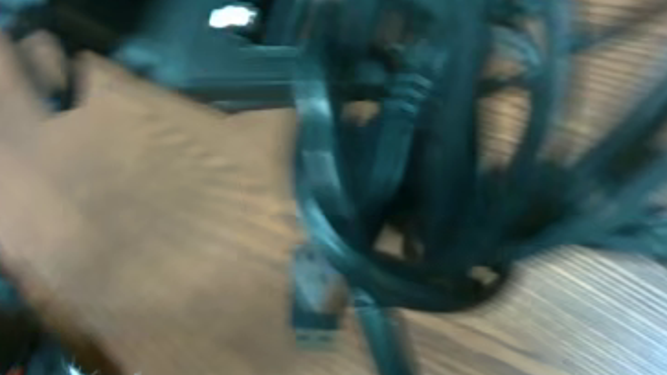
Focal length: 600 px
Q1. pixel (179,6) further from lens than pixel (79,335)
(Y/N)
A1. N.

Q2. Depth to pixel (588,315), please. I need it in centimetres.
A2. 36.5 centimeters.

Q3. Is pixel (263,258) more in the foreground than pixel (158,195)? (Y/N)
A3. Y.

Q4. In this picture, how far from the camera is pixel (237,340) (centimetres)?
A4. 44.7 centimeters.

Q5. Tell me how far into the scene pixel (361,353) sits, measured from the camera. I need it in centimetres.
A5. 40.7 centimeters.

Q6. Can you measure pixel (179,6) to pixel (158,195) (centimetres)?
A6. 43.2 centimeters.

